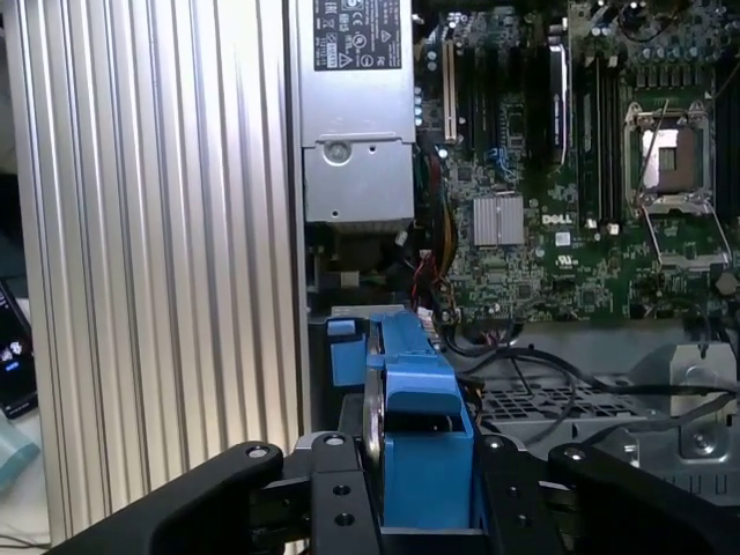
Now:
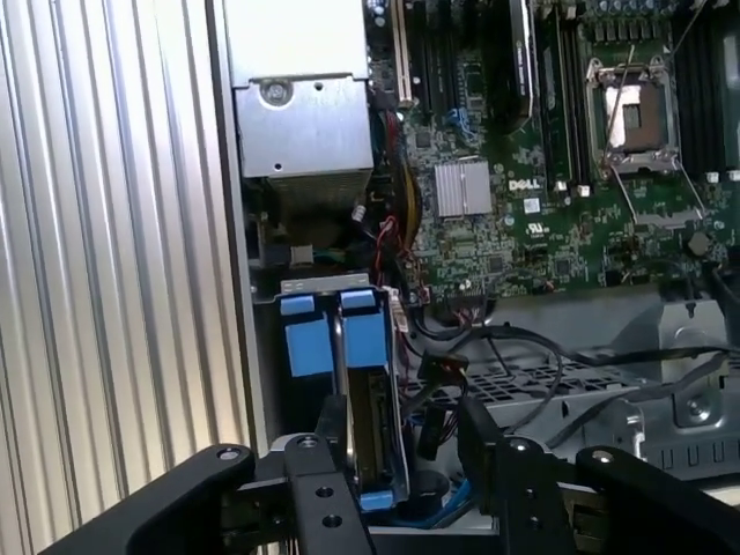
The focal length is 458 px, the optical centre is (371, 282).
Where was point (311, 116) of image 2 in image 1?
[364, 172]
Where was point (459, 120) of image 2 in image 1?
[499, 159]
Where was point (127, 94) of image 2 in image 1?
[207, 121]
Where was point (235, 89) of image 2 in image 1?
[304, 148]
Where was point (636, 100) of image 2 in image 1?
[673, 143]
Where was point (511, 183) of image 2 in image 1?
[544, 217]
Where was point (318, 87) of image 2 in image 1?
[372, 148]
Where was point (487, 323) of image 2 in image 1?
[512, 344]
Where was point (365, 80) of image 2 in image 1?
[412, 143]
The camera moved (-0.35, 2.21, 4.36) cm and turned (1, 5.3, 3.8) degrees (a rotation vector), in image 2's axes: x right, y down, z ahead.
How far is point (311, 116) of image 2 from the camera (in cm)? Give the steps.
In image 1: (364, 172)
Lens distortion: small
Corrected for the turn = (364, 172) rotated by (-1, -5.3, -3.8) degrees = (315, 182)
Disparity in y = 182 − 116 = 66 px
Pixels from centre = 182 − 282 = -100 px
Depth = (focal length × move down − pixels from centre × move ahead) / disparity = (458 × 2.21 − (-100) × 4.36) / 66 = (1012.18 − (-436)) / 66 = 1448.18 / 66 = 21.9 cm
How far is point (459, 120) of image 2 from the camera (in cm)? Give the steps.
In image 1: (499, 159)
Lens distortion: small
Corrected for the turn = (499, 159) rotated by (-1, -5.3, -3.8) degrees = (446, 163)
Disparity in y = 163 − 120 = 43 px
Pixels from centre = 163 − 282 = -119 px
Depth = (focal length × move down − pixels from centre × move ahead) / disparity = (458 × 2.21 − (-119) × 4.36) / 43 = (1012.18 − (-518.84)) / 43 = 1531.02 / 43 = 35.6 cm
